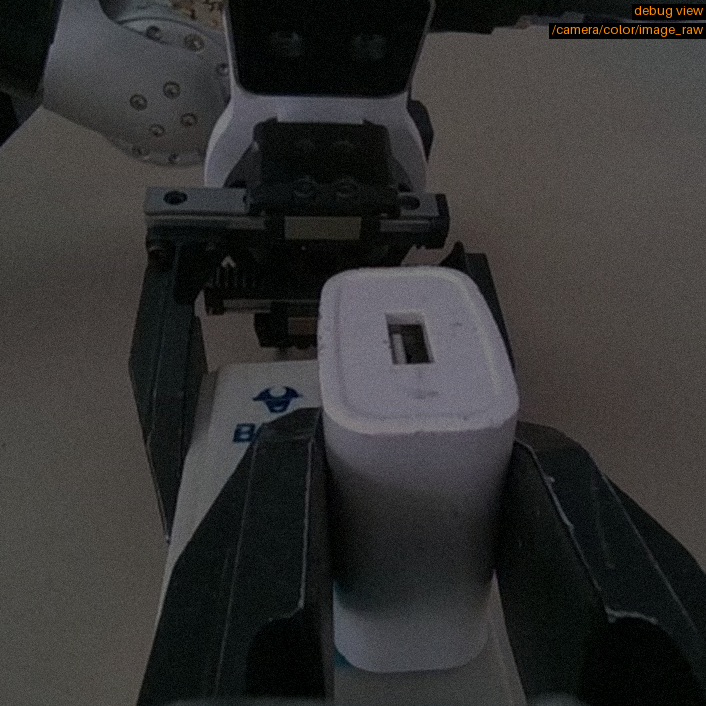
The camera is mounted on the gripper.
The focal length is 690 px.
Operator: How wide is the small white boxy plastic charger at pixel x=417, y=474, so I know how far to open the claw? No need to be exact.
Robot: 2 cm.
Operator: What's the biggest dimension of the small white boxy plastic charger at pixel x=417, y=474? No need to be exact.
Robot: 6 cm.
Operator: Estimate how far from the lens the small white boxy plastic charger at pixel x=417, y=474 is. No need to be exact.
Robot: 8 cm.
